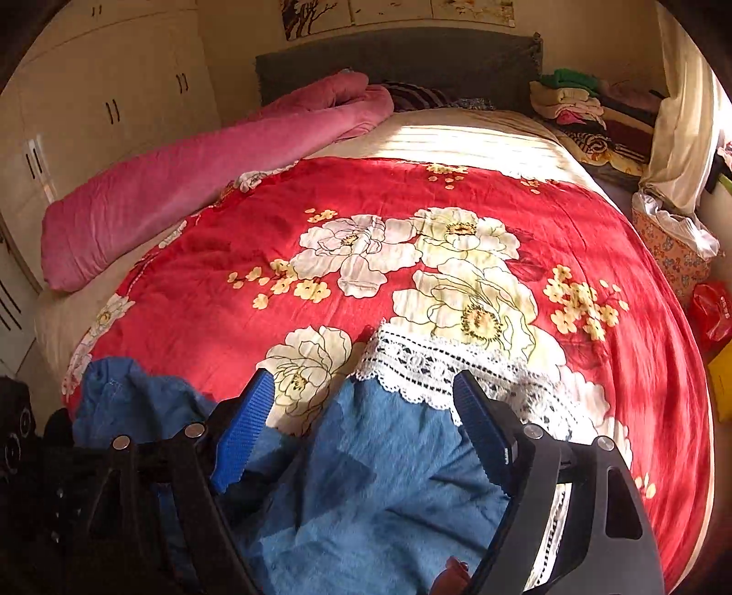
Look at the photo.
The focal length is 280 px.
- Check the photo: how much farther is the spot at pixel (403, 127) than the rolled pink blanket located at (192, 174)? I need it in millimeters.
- 378 millimetres
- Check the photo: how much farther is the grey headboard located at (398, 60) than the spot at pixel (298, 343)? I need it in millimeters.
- 1087 millimetres
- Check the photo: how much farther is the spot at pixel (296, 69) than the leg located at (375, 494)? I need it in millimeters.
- 1420 millimetres
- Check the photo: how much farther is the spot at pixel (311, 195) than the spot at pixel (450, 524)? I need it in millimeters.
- 353 millimetres
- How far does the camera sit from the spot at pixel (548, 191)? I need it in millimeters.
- 430 millimetres
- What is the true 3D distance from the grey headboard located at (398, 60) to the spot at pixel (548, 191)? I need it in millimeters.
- 1669 millimetres
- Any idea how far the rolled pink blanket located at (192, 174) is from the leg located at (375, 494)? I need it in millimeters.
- 729 millimetres
